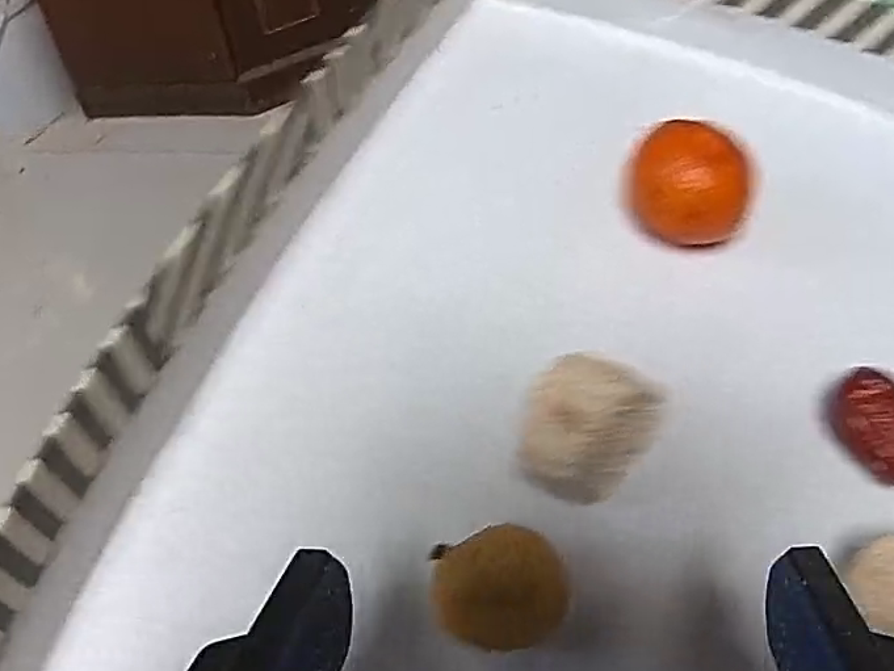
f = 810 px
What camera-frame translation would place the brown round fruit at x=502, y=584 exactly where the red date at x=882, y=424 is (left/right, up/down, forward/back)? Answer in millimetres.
right by 80, then up by 24, then forward by 32
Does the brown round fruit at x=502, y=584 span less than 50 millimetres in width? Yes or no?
yes
